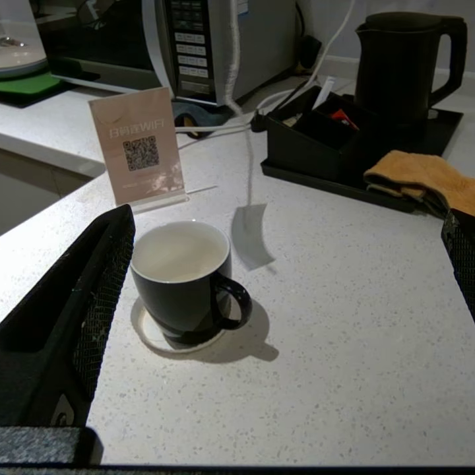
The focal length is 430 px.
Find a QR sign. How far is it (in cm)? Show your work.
Pixel: (140, 149)
Endpoints: (125, 156), (157, 150)
Span in pixels = √((157 − 125)² + (156 − 150)²) = 33 px
Physical span ≈ 4.2 cm
Depth = focal length × physical span ÷ span in pixels = 430 × 4.2 ÷ 33 = 54.7 cm
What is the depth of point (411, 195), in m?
0.559
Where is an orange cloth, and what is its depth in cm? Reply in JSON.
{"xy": [413, 175], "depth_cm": 58.0}
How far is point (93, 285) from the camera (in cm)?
10.2
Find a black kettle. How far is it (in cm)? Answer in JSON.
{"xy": [399, 35], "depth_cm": 62.5}
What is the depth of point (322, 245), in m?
0.530
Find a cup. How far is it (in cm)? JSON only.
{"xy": [188, 287], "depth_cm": 36.3}
